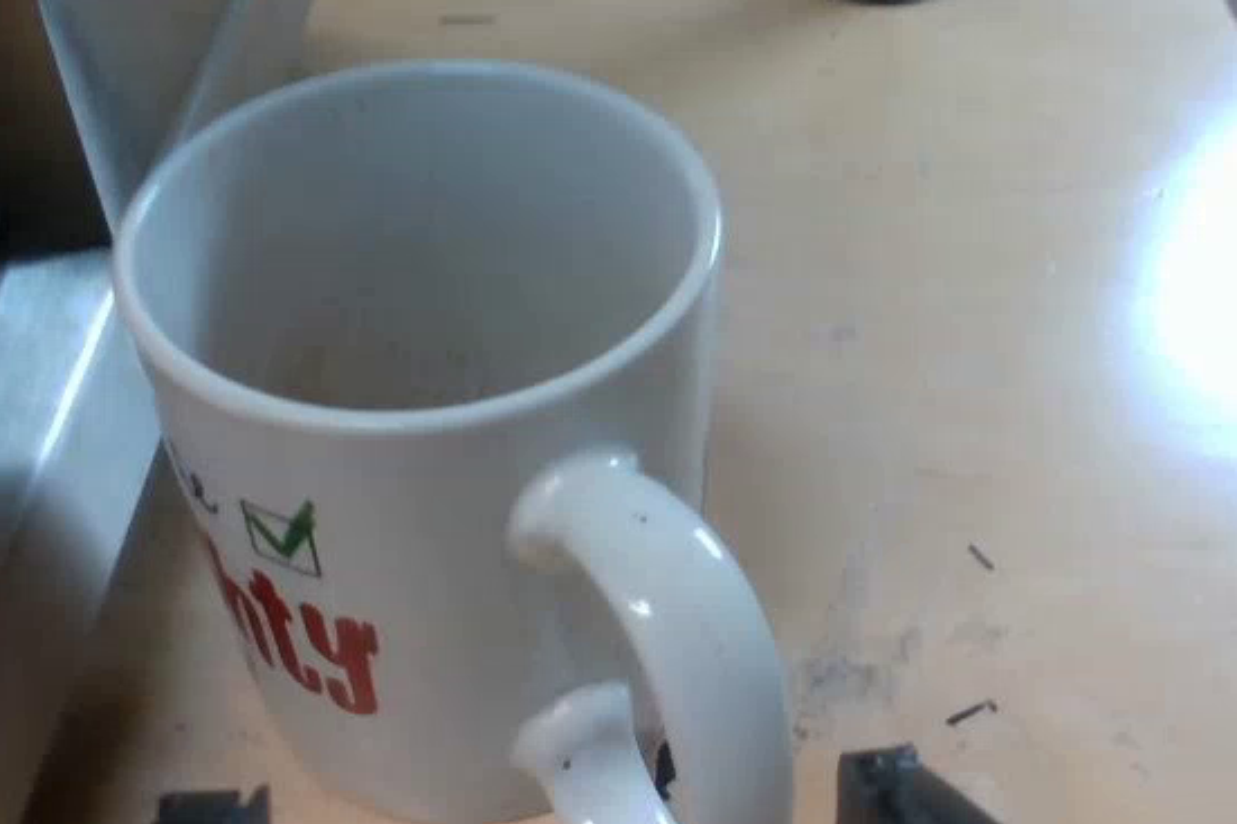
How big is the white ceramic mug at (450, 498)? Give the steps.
Physical size ~ 12.1 cm
Edges: (394, 66), (493, 820)
Size in pixels = sqrt((493 - 394)**2 + (820 - 66)**2) = 760 px
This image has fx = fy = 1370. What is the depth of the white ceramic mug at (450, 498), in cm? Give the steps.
Depth = focal length * physical size / size in pixels = 1370 * 12.1 / 760 = 21.8 cm
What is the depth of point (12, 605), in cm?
20.8
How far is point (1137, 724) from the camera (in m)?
0.241
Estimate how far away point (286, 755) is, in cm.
24.3
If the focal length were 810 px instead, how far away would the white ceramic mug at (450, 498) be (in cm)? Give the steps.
Depth = focal length * physical size / size in pixels = 810 * 12.1 / 760 = 12.9 cm
